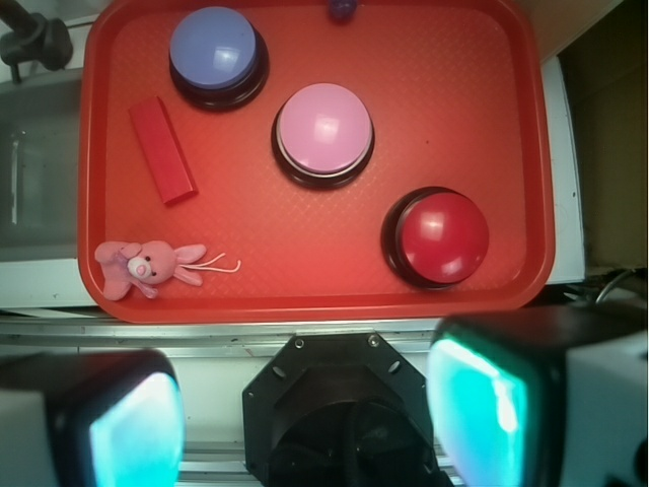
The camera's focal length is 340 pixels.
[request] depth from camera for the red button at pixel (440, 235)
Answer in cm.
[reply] The camera is separated from the red button at pixel (440, 235) by 25 cm.
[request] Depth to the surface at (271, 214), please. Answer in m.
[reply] The range from the camera to the surface at (271, 214) is 0.29 m.
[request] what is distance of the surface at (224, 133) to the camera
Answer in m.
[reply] From where the picture was taken, the surface at (224, 133) is about 0.29 m away.
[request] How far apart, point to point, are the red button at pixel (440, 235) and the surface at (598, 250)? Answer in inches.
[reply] The distance of the red button at pixel (440, 235) from the surface at (598, 250) is about 7 in.
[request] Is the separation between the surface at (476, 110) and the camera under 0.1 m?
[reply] no
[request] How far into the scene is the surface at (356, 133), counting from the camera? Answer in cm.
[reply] The surface at (356, 133) sits 26 cm from the camera.
